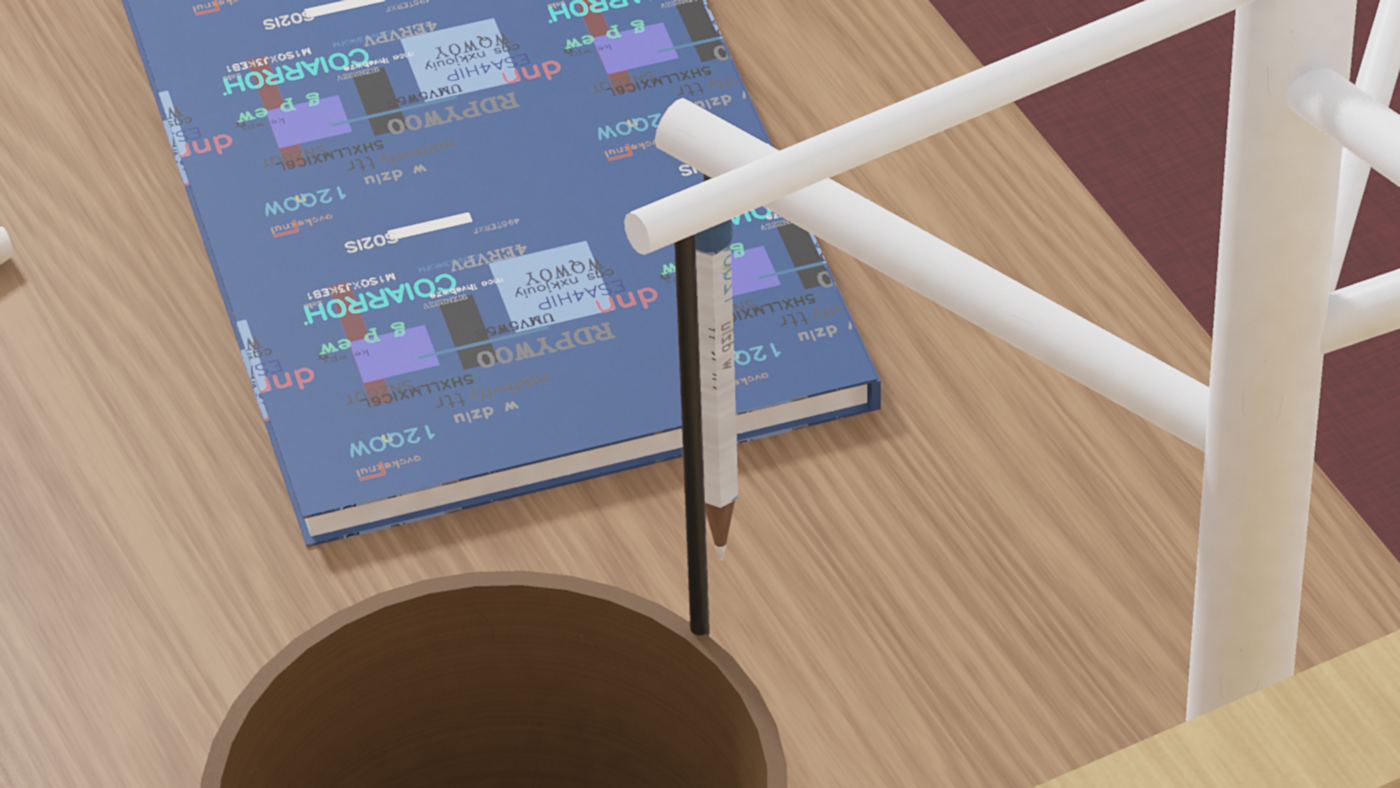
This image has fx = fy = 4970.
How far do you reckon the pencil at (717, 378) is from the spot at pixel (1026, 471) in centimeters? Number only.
16.0
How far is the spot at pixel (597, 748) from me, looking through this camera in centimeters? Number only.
79.5
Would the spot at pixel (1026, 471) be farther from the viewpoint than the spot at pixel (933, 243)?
yep
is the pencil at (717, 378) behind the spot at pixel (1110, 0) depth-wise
nope
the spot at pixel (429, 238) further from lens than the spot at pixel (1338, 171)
yep
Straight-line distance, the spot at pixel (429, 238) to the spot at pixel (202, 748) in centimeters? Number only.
14.4
